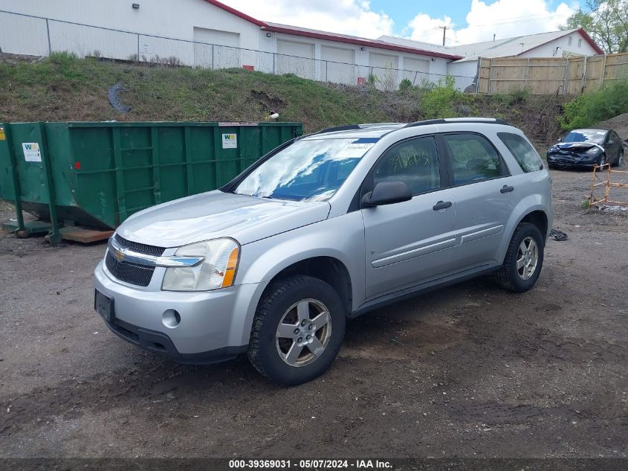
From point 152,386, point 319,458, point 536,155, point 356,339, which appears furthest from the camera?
point 536,155

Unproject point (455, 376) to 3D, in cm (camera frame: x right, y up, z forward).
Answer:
(107, -106, 410)

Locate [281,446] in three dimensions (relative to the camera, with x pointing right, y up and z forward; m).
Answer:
(-0.19, -1.25, 3.22)

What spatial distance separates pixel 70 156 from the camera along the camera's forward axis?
824 cm

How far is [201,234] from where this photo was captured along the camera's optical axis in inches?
144

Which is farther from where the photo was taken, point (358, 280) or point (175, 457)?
point (358, 280)

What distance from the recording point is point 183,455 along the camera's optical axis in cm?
315

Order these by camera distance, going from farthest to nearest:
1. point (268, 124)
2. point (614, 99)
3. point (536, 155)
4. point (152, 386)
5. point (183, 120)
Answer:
point (614, 99) → point (183, 120) → point (268, 124) → point (536, 155) → point (152, 386)

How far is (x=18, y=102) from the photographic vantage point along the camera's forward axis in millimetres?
15203

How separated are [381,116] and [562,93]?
1265 centimetres

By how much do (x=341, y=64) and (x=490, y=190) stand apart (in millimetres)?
26948

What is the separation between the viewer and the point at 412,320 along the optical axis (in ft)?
17.3

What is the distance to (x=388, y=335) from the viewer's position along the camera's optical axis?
4.88 metres

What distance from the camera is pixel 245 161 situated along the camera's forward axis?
1106 centimetres

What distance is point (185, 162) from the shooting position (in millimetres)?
9938

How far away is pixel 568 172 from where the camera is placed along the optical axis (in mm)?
19938

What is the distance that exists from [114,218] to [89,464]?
251 inches

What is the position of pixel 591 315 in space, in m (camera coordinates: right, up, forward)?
(2.74, -0.79, 5.36)

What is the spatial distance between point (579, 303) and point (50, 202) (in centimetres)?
764

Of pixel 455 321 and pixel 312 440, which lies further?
pixel 455 321

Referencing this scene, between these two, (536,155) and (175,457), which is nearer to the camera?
(175,457)

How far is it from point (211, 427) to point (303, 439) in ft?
2.00

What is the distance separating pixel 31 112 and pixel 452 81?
22368mm
